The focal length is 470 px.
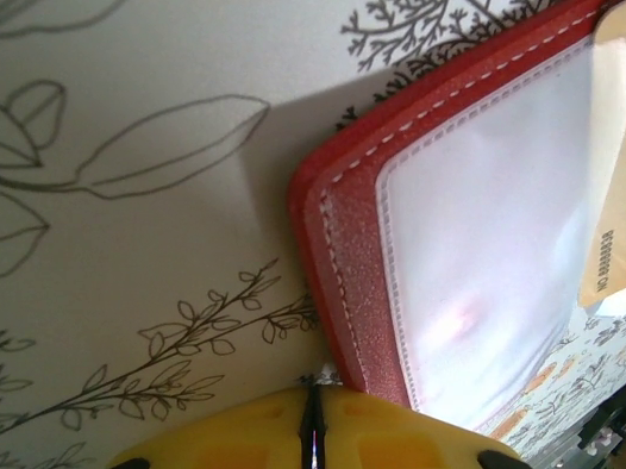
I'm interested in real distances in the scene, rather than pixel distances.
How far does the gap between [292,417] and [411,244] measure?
0.033 metres

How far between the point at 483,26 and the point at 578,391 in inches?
11.46

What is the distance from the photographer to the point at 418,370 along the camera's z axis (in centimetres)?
9.8

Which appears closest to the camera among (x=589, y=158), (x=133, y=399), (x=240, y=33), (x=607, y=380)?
(x=240, y=33)

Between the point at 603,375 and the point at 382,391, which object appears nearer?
the point at 382,391

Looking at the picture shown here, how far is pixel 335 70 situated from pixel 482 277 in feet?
0.191

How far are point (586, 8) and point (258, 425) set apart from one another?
0.257 ft

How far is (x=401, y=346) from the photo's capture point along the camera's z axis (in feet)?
0.287

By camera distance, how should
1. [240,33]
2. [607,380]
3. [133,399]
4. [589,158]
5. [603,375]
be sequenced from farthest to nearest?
[607,380] → [603,375] → [589,158] → [133,399] → [240,33]

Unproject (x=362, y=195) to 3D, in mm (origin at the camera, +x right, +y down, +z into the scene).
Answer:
(6, -5, 60)

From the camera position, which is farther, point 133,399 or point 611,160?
point 611,160

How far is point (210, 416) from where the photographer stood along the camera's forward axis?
75mm

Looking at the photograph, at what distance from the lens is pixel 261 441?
0.225 feet

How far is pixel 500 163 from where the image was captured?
7.4 cm

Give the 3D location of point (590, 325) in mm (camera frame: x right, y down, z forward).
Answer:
(117, 38, 196)

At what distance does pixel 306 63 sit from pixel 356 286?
3.4cm

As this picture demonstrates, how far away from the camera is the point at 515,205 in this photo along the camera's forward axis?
85 millimetres

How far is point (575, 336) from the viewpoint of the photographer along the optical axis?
193 millimetres

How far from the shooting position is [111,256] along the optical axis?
5.0 cm

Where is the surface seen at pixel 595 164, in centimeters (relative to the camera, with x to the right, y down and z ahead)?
(5.7, -1.4, 9.4)

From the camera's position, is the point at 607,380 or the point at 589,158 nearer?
the point at 589,158

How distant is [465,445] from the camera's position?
6.4cm

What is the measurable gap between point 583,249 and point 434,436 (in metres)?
0.079
